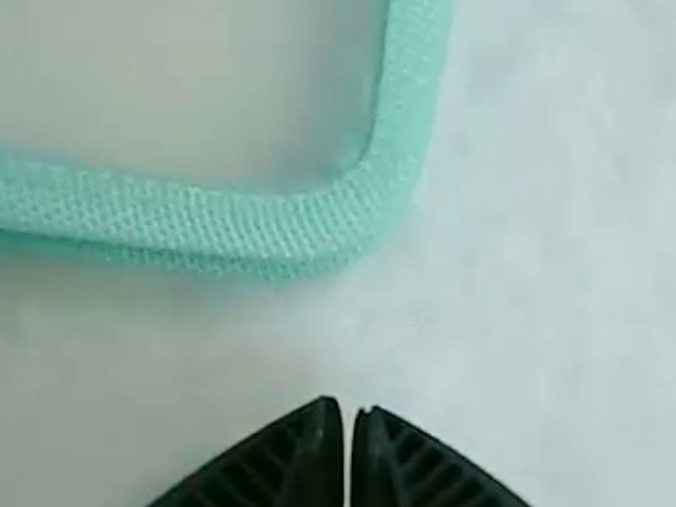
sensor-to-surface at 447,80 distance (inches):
6.9
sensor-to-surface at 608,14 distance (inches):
7.2
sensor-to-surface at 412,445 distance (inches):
4.9
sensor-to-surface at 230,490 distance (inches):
4.4
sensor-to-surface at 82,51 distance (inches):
6.5
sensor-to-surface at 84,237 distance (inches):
6.0
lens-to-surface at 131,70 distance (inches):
6.5
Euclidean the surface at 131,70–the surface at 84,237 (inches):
1.3
